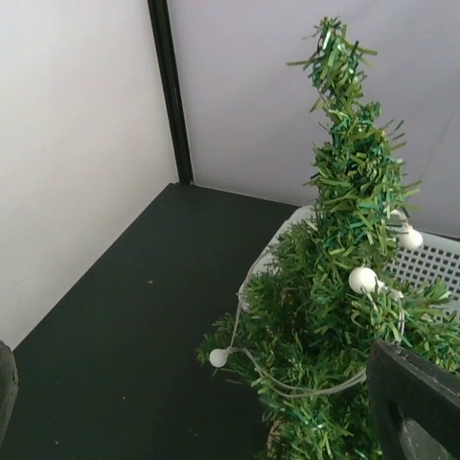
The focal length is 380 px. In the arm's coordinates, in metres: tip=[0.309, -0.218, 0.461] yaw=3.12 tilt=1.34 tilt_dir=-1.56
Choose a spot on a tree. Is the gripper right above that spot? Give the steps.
Tree: at (327, 297)
Where the gripper would land: below the image
Offset right in the image ≈ 0.066 m
Offset up in the image ≈ 0.095 m
Image right, in the arm's axes = (cos(yaw), sin(yaw)) = (cos(3.12), sin(3.12)) = (-1.000, 0.022)
Image up, in the arm's axes = (-sin(yaw), cos(yaw)) = (-0.022, -1.000)
Move = offset right × image right + offset up × image up = 0.066 × (-1.000, 0.022) + 0.095 × (-0.022, -1.000) = (-0.068, -0.094) m
Target = tip + move = (0.309, -0.218) + (-0.068, -0.094) = (0.241, -0.312) m
Distance to move = √((-0.068)² + (-0.094)²) = 0.116 m
Lined up (within 0.02 m)? 0.116 ≥ 0.02, so no
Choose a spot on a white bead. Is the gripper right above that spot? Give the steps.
White bead: at (363, 280)
Where the gripper would land: below the image
Offset right in the image ≈ 0.084 m
Offset up in the image ≈ 0.093 m
Image right, in the arm's axes = (cos(yaw), sin(yaw)) = (cos(3.12), sin(3.12)) = (-1.000, 0.022)
Image up, in the arm's axes = (-sin(yaw), cos(yaw)) = (-0.022, -1.000)
Move = offset right × image right + offset up × image up = 0.084 × (-1.000, 0.022) + 0.093 × (-0.022, -1.000) = (-0.086, -0.091) m
Target = tip + move = (0.309, -0.218) + (-0.086, -0.091) = (0.223, -0.309) m
Distance to move = √((-0.086)² + (-0.091)²) = 0.125 m
Lined up (within 0.02 m)? 0.125 ≥ 0.02, so no
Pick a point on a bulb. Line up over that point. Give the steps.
Bulb: at (410, 239)
Where the gripper would land: below the image
Offset right in the image ≈ 0.110 m
Offset up in the image ≈ 0.103 m
Image right, in the arm's axes = (cos(yaw), sin(yaw)) = (cos(3.12), sin(3.12)) = (-1.000, 0.022)
Image up, in the arm's axes = (-sin(yaw), cos(yaw)) = (-0.022, -1.000)
Move = offset right × image right + offset up × image up = 0.110 × (-1.000, 0.022) + 0.103 × (-0.022, -1.000) = (-0.112, -0.101) m
Target = tip + move = (0.309, -0.218) + (-0.112, -0.101) = (0.197, -0.319) m
Distance to move = √((-0.112)² + (-0.101)²) = 0.151 m
Lined up to begin with (within 0.02 m)? 0.151 ≥ 0.02, so no
